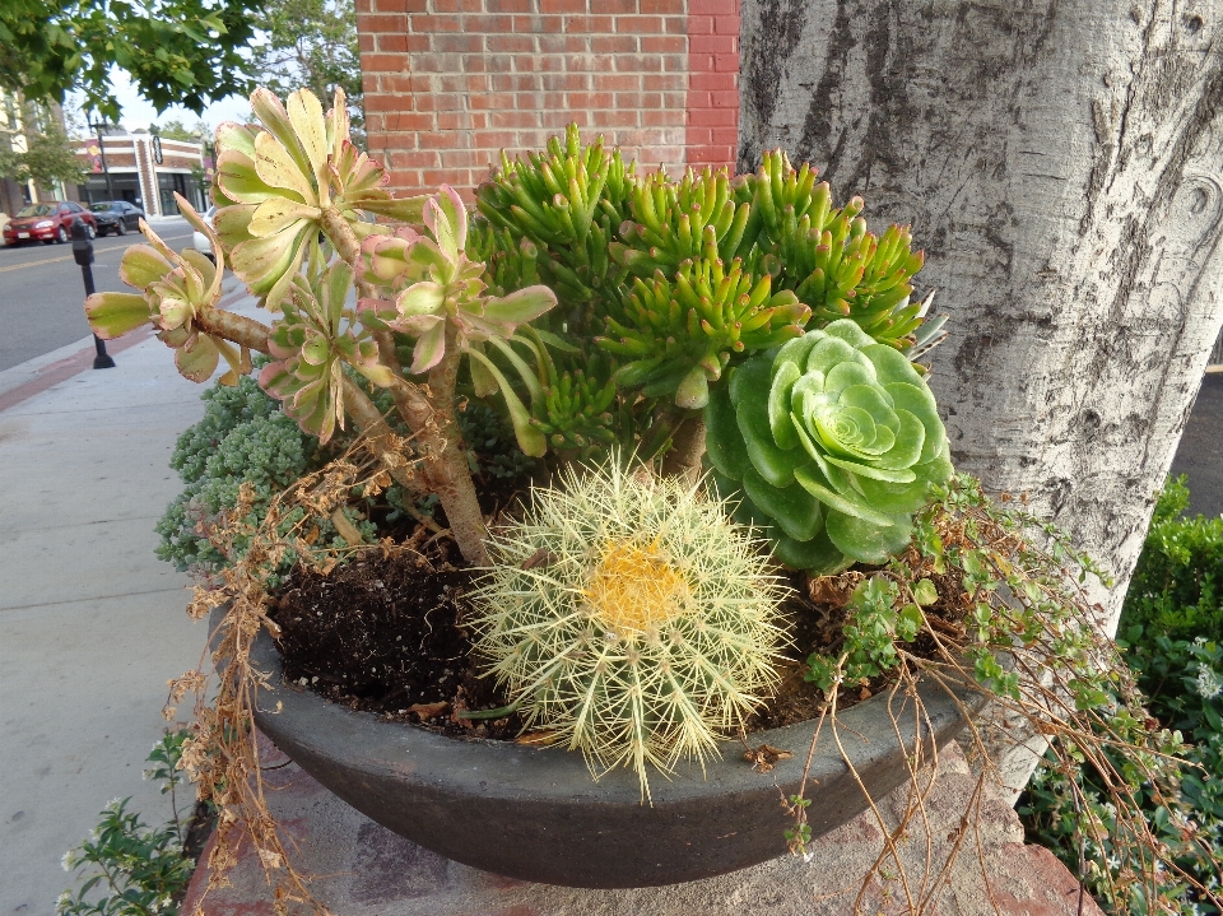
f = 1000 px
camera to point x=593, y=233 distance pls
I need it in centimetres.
94.2 centimetres

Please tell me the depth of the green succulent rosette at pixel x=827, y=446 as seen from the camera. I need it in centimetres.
83.3 centimetres

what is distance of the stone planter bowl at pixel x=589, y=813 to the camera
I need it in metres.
0.721 metres

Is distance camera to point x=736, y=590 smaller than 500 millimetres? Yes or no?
No

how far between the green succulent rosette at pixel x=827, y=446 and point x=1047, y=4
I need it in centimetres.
51.2 centimetres

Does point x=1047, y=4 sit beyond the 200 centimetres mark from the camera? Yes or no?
No

